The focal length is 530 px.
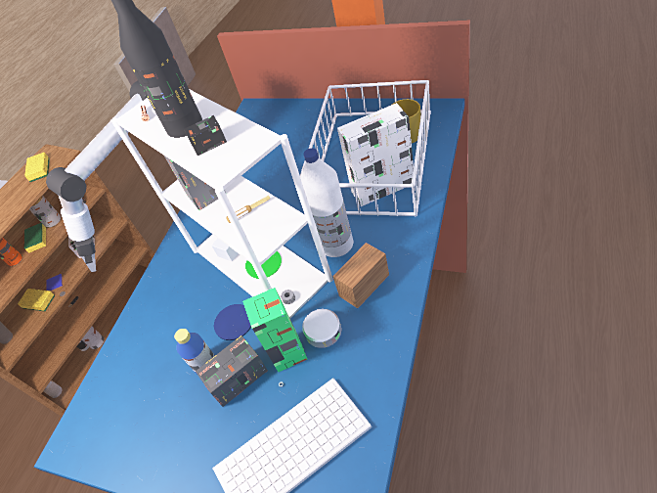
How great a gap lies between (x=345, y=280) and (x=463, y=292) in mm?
1206

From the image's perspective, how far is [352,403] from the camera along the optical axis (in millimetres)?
1072

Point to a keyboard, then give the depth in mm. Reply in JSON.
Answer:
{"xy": [294, 444], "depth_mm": 1042}

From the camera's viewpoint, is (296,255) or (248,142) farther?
(296,255)

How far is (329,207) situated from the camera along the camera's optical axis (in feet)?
3.924

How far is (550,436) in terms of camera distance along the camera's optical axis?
1841 mm

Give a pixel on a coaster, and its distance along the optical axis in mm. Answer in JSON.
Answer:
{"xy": [232, 322], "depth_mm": 1264}

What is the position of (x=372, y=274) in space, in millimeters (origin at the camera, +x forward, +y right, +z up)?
(1205, 101, -63)

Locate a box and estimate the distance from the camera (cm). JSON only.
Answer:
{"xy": [377, 152], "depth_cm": 130.8}

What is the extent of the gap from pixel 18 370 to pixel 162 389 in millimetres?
1137

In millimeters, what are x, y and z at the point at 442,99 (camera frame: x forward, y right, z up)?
(1637, 349, 452)

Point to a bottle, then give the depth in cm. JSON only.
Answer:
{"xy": [193, 348], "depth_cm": 111.7}

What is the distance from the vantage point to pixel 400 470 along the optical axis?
186.2 centimetres

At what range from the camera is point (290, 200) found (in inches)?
58.71

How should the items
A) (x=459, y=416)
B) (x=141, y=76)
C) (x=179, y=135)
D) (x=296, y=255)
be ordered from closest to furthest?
(x=141, y=76) → (x=179, y=135) → (x=296, y=255) → (x=459, y=416)

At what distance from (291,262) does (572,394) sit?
4.007 ft

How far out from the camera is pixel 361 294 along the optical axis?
3.962ft

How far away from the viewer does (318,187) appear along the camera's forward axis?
45.24 inches

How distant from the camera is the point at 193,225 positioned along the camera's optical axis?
150.4cm

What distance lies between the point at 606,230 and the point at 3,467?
8.983 feet

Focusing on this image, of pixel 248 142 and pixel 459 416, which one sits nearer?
pixel 248 142
